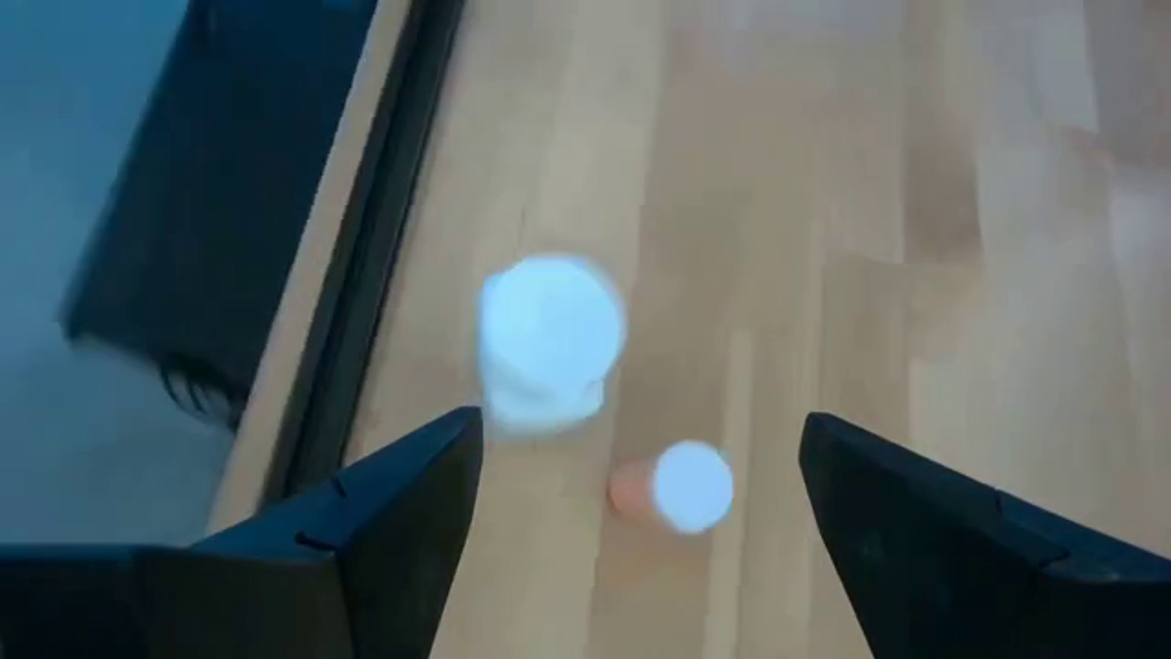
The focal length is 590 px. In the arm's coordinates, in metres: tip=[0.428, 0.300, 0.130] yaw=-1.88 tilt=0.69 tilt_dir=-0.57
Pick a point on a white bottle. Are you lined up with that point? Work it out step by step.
White bottle: pixel (547, 339)
Where the gripper would land if lowered vertically: (550, 487)
Offset right in the picture ≈ -0.013 m
Offset up in the picture ≈ 0.033 m
Picture right, in the arm's axes = (cos(yaw), sin(yaw)) = (cos(-1.88), sin(-1.88)) = (-0.304, -0.953)
Picture up, in the arm's axes = (-sin(yaw), cos(yaw)) = (0.953, -0.304)
Move = offset right × picture right + offset up × picture up = -0.013 × (-0.304, -0.953) + 0.033 × (0.953, -0.304) = (0.035, 0.002) m
New position = tip + move = (0.428, 0.300) + (0.035, 0.002) = (0.463, 0.302) m
Length of the move = √(0.035² + 0.002²) = 0.035 m
Lined up (within 0.02 m)? 0.035 ≥ 0.02, so no
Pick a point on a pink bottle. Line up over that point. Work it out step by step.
Pink bottle: pixel (668, 486)
Where the gripper would land if lowered vertically: (550, 487)
Offset right in the picture ≈ 0.028 m
Offset up in the picture ≈ -0.004 m
Picture right, in the arm's axes = (cos(yaw), sin(yaw)) = (cos(-1.88), sin(-1.88)) = (-0.304, -0.953)
Picture up, in the arm's axes = (-sin(yaw), cos(yaw)) = (0.953, -0.304)
Move = offset right × picture right + offset up × picture up = 0.028 × (-0.304, -0.953) + (-0.004) × (0.953, -0.304) = (-0.012, -0.025) m
New position = tip + move = (0.428, 0.300) + (-0.012, -0.025) = (0.416, 0.275) m
Length of the move = √((-0.012)² + (-0.025)²) = 0.028 m
Lined up before moving (within 0.02 m)? 0.028 ≥ 0.02, so no
